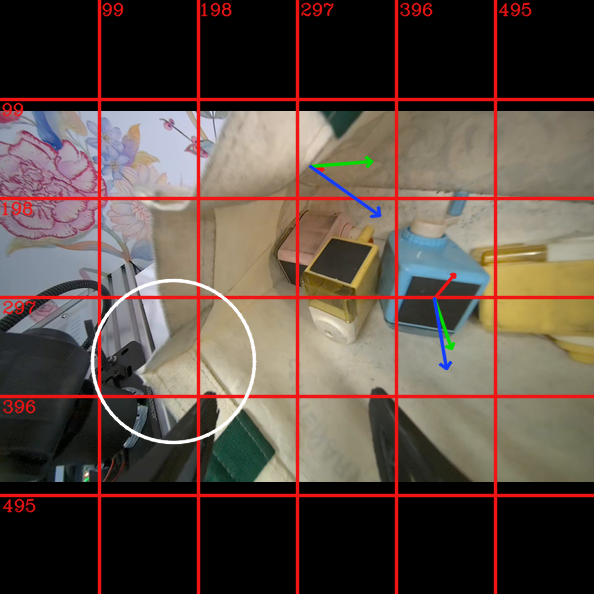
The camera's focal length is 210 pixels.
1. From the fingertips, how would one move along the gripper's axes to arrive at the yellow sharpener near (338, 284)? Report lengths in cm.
right: 3.7 cm, up: 1.6 cm and forward: 8.8 cm
